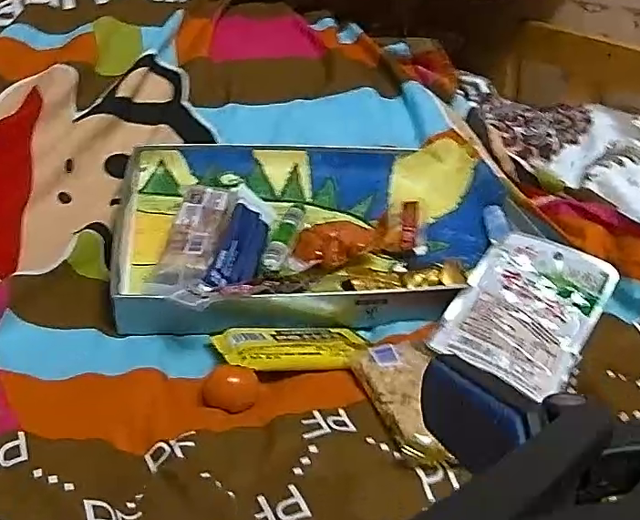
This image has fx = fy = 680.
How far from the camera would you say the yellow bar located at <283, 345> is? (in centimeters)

44.4 centimeters

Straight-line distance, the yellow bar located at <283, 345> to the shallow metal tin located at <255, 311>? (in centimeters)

4.5 centimeters

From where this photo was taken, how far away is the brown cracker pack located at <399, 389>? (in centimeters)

40.9 centimeters

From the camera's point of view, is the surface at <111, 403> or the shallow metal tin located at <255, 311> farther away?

The shallow metal tin located at <255, 311>

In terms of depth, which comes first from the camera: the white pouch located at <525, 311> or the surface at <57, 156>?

The white pouch located at <525, 311>

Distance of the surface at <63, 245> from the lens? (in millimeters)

519 millimeters

